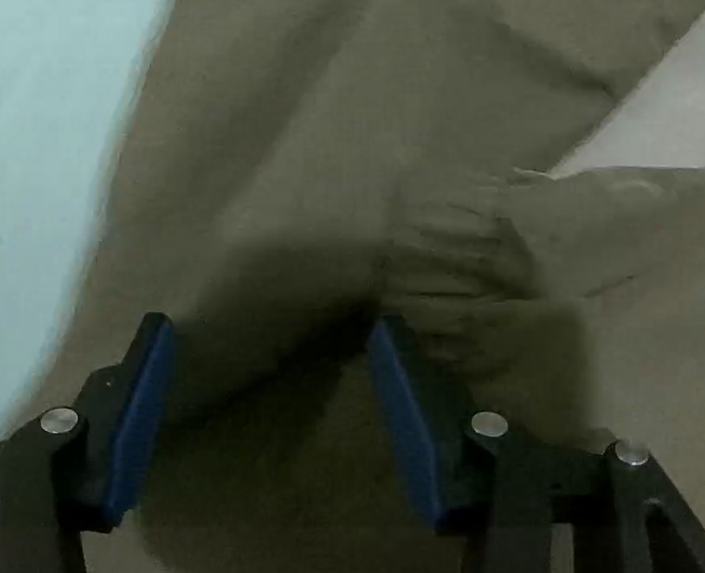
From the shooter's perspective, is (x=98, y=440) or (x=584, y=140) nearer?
(x=98, y=440)

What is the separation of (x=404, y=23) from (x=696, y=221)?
0.107 m

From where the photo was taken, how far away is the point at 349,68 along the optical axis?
134mm

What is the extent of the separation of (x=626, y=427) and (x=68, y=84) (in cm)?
26.3

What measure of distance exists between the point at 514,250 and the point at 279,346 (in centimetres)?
6.6

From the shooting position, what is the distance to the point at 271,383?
0.437 feet

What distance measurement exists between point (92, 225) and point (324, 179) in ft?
0.365

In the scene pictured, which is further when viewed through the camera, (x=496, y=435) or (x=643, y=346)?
(x=643, y=346)

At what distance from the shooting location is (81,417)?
0.073 m

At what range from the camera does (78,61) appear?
199 mm

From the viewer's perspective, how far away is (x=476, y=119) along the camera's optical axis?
132 mm

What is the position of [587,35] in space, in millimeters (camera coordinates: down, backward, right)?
(-76, -135, 80)

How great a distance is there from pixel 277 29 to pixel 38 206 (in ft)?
0.436

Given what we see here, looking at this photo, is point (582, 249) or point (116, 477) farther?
point (582, 249)

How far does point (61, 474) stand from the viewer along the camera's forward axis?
64 millimetres

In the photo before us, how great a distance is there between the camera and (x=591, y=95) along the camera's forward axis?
5.42 inches

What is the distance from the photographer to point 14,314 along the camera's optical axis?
0.177 meters

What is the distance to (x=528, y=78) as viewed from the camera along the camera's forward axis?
0.135 metres

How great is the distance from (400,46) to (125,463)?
0.421ft

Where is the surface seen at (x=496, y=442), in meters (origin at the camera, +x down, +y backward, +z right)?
(0.026, -0.077, 0.024)

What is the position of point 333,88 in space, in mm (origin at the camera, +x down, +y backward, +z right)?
(-55, -132, -4)
